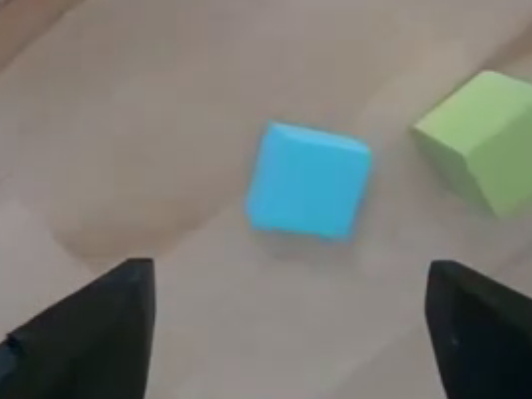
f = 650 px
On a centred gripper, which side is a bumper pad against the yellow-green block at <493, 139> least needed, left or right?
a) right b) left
b
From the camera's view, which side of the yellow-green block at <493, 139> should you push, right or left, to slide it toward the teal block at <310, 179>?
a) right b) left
a
